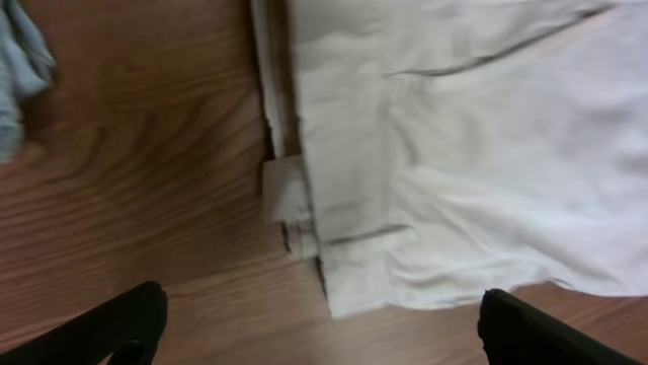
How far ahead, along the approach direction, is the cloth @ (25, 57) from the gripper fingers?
Something like 105 millimeters.

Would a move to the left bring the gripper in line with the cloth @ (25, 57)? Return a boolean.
True

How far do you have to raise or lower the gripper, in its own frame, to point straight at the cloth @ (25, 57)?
Move the gripper 57 millimeters up.

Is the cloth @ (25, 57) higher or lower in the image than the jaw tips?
The cloth @ (25, 57) is higher in the image.

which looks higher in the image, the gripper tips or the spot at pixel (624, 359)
The gripper tips are higher in the image.

